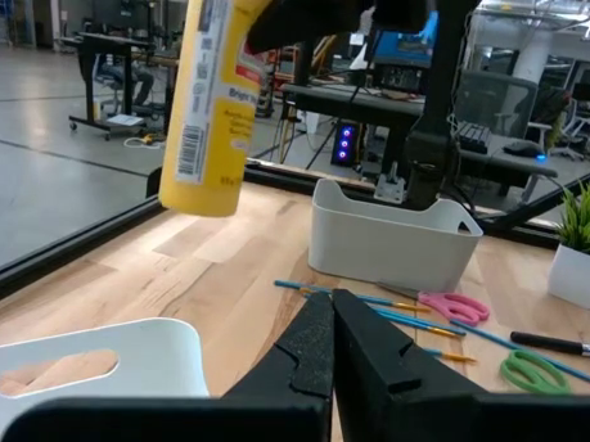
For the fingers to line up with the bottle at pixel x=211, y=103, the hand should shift 53 millimeters to the left.
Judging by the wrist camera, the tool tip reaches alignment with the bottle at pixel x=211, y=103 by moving up.
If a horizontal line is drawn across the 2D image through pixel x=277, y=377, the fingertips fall above it.
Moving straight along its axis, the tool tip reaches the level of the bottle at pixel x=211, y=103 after 144 millimeters.
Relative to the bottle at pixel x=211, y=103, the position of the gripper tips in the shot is lower.
